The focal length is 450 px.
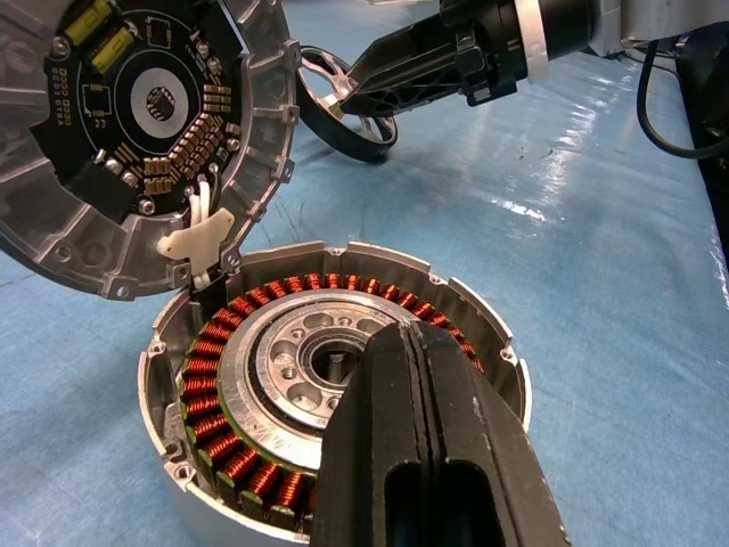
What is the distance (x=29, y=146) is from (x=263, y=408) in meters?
0.069

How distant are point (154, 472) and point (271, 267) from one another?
0.064m

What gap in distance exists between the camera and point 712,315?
0.210 meters

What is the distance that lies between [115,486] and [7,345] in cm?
6.3

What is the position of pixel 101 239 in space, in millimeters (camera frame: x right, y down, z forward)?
(-58, -8, 97)

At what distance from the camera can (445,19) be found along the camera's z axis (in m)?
0.221

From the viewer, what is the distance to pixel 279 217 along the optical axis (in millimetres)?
211

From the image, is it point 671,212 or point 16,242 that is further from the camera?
point 671,212

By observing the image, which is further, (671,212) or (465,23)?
(671,212)

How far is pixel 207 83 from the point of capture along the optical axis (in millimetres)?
113

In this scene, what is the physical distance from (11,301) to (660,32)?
28.7 cm

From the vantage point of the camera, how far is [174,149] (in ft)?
0.363

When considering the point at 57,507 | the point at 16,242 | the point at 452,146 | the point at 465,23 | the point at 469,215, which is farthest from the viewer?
the point at 452,146

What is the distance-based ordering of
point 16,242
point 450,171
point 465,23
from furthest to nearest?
point 450,171 > point 465,23 > point 16,242

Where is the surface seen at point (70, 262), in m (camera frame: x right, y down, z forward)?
(-0.060, -0.003, 0.089)

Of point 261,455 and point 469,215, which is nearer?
point 261,455

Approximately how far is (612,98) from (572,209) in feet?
1.103

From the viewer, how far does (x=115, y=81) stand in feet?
0.306

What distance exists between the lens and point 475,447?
0.062 meters

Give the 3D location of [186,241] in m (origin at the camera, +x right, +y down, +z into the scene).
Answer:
(-0.046, -0.010, 0.115)

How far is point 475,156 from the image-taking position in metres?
0.312

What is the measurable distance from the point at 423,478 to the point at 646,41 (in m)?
0.253

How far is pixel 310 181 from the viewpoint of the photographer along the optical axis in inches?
9.58
